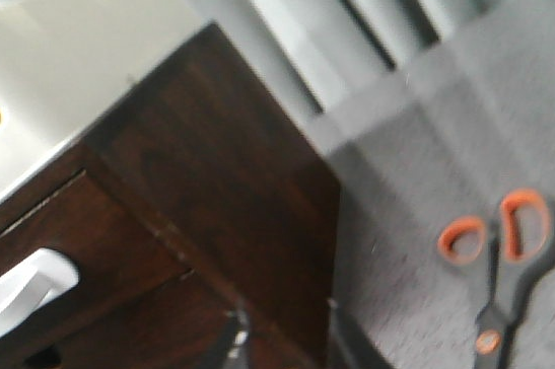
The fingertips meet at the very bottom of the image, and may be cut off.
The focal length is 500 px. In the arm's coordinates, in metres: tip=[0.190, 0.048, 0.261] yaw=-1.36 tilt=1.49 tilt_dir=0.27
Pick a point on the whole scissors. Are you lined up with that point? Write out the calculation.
Whole scissors: at (500, 278)
Where the gripper would land if lowered straight down: (289, 351)
Gap right in the picture ≈ 0.048 m
Gap up in the picture ≈ 0.136 m
Picture right, in the arm's axes = (cos(yaw), sin(yaw)) = (cos(-1.36), sin(-1.36)) = (0.209, -0.978)
Picture up, in the arm's axes = (-sin(yaw), cos(yaw)) = (0.978, 0.209)
Move = gap right × picture right + gap up × picture up = 0.048 × (0.209, -0.978) + 0.136 × (0.978, 0.209) = (0.143, -0.019) m
New position = tip + move = (0.190, 0.048) + (0.143, -0.019) = (0.333, 0.029) m
Distance to move = √(0.143² + (-0.019)²) = 0.144 m
Lined up (within 0.02 m)? 0.144 ≥ 0.02, so no
